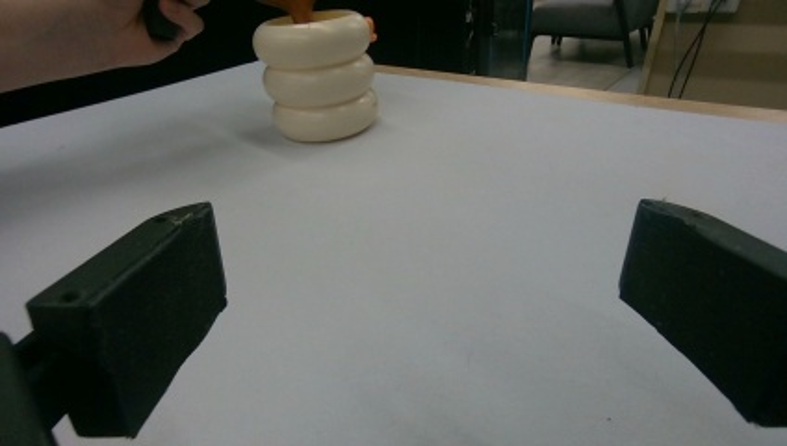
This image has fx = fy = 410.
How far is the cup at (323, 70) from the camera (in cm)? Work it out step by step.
Real size: about 9.6 cm
Opposite edges: (265, 72), (374, 69)
Size in the image = sqrt((374 - 265)^2 + (72 - 69)^2) = 109 px
Depth = focal length * real size / size in the image = 410 * 9.6 / 109 = 36.1 cm
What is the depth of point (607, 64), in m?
3.04
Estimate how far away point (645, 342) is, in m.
0.16
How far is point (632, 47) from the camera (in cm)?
312.3
